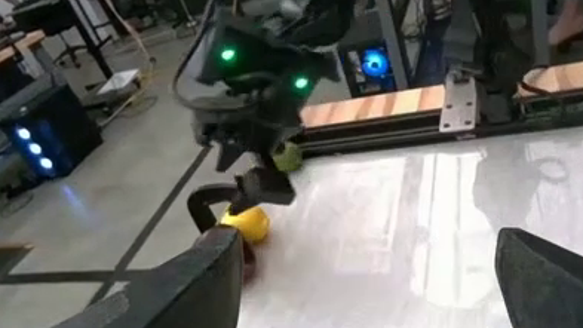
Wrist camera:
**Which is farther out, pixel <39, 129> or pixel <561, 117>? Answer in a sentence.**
Seen from the camera, of pixel <39, 129> and pixel <561, 117> the further one is pixel <39, 129>.

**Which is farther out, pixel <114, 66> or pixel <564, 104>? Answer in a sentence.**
Seen from the camera, of pixel <114, 66> and pixel <564, 104> the further one is pixel <114, 66>.

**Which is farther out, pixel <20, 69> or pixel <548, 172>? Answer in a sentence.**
Seen from the camera, of pixel <20, 69> and pixel <548, 172> the further one is pixel <20, 69>.

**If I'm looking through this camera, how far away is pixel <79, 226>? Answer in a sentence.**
Pixel <79, 226> appears at a camera distance of 2.80 m.

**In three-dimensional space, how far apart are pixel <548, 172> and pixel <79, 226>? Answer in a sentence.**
The actual distance between pixel <548, 172> and pixel <79, 226> is close to 2.73 m.

